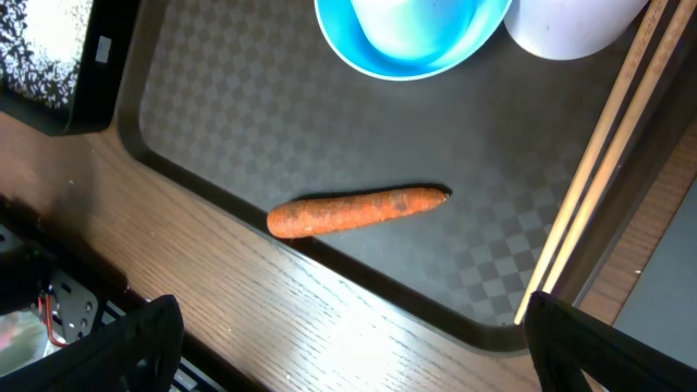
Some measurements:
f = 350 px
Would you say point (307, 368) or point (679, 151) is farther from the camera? Farther: point (307, 368)
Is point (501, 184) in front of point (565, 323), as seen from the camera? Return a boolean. False
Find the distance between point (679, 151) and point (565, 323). It comes to 8.0 inches.
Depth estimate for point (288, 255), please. Somewhere near 11.8 inches.
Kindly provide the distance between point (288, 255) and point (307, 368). Straight line: 3.9 inches.
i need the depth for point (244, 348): Close to 12.7 inches.
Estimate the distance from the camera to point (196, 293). Approximately 13.2 inches.
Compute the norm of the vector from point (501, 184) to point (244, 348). Estimated: 10.3 inches.
